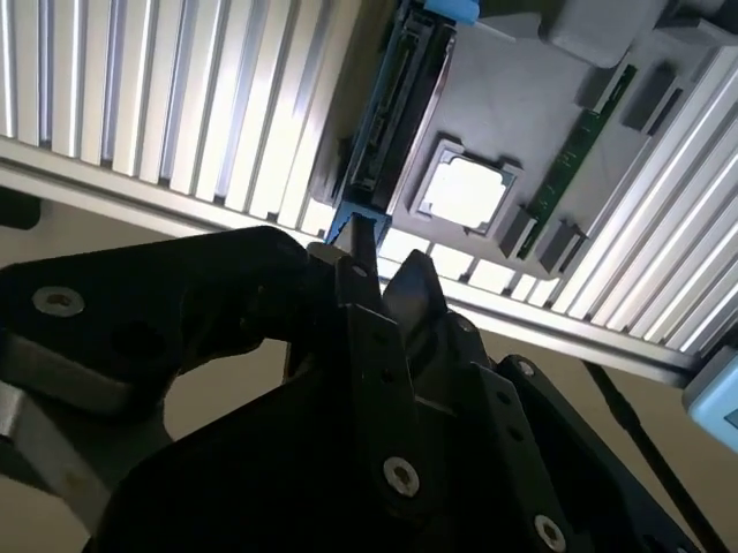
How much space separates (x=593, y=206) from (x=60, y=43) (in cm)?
37.7

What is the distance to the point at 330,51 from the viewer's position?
0.288 metres

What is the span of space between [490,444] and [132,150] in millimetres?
328

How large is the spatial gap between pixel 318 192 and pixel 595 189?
0.199 meters

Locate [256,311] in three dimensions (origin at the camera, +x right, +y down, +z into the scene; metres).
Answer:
(-0.025, 0.009, 0.104)

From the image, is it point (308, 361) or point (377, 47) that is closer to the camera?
point (308, 361)

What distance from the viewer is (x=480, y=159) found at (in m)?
0.315

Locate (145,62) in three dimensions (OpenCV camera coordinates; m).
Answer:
(-0.144, -0.137, 0.293)

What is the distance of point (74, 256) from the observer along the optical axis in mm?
78

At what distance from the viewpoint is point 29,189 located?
0.338 meters

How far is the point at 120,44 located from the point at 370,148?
0.226 m

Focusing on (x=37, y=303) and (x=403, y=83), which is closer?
(x=37, y=303)

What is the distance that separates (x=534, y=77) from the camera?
0.947 ft

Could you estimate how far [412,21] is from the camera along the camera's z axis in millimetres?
146

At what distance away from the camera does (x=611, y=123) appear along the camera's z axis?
0.302 m

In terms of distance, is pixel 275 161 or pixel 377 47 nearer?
pixel 377 47

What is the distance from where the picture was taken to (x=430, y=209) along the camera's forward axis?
32.2 cm

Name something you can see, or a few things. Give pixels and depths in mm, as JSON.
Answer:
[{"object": "green memory stick", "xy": [588, 128], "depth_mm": 291}]
